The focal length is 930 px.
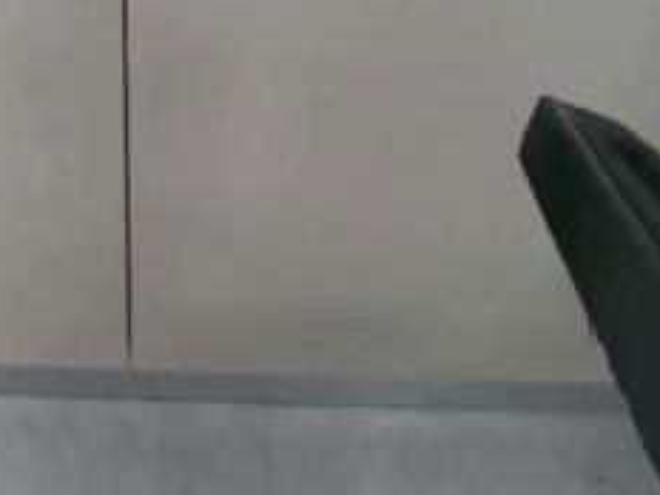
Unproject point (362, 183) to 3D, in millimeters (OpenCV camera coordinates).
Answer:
(21, -48, 703)

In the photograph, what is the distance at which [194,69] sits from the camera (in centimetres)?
60.7

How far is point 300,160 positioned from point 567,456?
1.421ft

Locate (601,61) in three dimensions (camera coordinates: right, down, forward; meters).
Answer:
(0.173, -0.124, 0.655)

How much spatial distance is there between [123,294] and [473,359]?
323 mm

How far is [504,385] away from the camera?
3.165 ft

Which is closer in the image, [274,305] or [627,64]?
[627,64]

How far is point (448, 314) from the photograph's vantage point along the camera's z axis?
2.717ft

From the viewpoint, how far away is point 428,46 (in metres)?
0.623

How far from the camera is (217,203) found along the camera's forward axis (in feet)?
2.284

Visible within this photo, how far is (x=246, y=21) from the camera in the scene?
587 mm

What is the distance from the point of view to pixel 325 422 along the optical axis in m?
0.924

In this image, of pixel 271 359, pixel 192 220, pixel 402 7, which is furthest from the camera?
pixel 271 359

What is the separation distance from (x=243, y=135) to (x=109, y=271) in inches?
6.67

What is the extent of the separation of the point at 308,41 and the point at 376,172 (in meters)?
0.129

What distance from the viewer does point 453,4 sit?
1.976 feet

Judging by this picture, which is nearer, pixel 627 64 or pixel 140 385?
pixel 627 64

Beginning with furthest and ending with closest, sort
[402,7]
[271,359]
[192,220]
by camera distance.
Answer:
[271,359] → [192,220] → [402,7]

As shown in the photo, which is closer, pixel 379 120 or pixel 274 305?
pixel 379 120

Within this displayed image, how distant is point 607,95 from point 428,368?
316mm

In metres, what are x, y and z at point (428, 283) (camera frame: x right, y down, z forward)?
(0.074, 0.028, 0.796)

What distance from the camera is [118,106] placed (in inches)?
24.30

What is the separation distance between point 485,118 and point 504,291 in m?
0.191
